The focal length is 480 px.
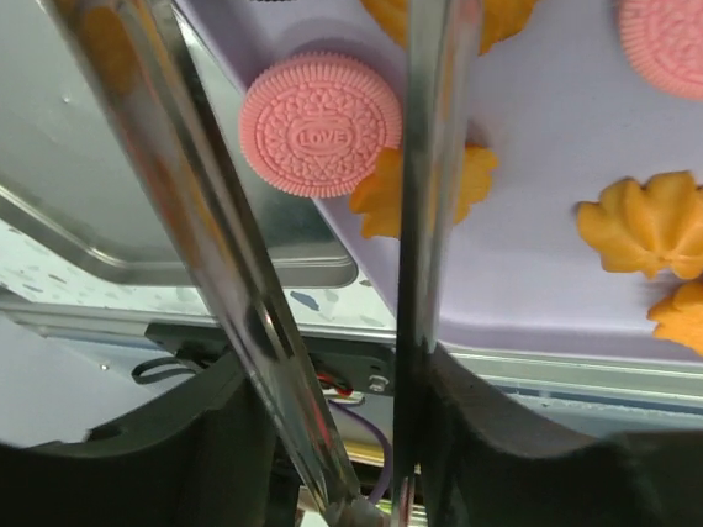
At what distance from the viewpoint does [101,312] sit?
391 mm

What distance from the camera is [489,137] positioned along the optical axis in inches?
5.12

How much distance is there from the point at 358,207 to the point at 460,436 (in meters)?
0.07

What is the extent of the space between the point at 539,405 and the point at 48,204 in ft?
1.00

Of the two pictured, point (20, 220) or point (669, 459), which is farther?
point (20, 220)

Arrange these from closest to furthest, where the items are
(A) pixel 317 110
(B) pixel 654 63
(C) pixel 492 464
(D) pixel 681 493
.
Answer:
(D) pixel 681 493
(C) pixel 492 464
(B) pixel 654 63
(A) pixel 317 110

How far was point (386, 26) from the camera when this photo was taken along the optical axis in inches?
3.92

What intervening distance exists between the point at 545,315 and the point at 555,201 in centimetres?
7.6

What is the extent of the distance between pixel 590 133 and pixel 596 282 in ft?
0.24

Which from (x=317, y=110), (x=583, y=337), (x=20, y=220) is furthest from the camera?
(x=20, y=220)

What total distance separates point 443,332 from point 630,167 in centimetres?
12.4

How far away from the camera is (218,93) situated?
0.14 meters

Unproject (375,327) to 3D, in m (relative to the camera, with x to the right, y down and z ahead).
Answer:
(0.014, 0.037, 0.276)

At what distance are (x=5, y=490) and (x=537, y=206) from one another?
5.65 inches

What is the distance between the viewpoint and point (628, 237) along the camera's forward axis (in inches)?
5.32

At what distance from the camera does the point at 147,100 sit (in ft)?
0.18

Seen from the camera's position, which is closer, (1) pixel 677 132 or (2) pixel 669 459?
(2) pixel 669 459

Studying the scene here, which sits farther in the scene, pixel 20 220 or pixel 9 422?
pixel 9 422

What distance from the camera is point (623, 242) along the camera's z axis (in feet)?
0.45

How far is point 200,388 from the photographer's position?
9.4 cm

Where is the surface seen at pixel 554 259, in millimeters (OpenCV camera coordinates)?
(73, -1, 169)

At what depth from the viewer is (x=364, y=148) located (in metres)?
0.13

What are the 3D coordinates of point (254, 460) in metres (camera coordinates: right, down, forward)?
(-0.023, 0.047, 0.116)
